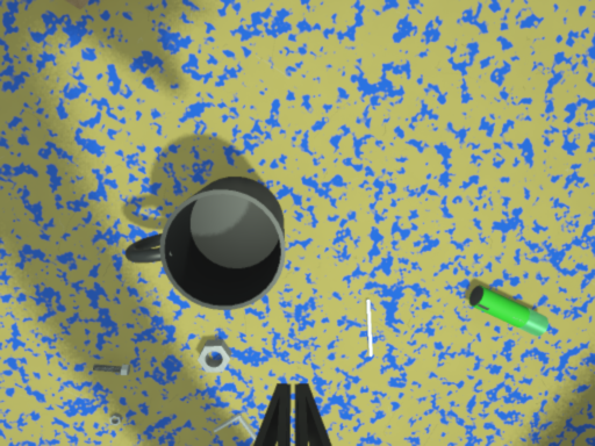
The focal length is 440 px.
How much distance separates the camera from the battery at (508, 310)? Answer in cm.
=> about 39.1 centimetres
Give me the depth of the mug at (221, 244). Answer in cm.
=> about 38.6 centimetres
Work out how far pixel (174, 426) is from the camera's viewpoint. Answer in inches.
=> about 16.7 inches
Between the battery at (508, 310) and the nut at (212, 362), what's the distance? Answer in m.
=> about 0.274 metres
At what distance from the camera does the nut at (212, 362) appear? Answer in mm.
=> about 406 millimetres
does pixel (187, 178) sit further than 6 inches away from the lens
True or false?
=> true
